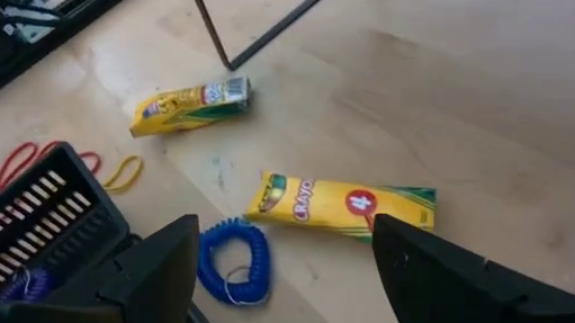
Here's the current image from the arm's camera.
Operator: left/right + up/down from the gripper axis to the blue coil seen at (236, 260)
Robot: To center the blue coil seen at (236, 260) on the tool axis, the gripper moves 0.018 meters left and 0.069 meters down.
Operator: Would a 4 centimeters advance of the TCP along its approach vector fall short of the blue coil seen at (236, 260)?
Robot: yes
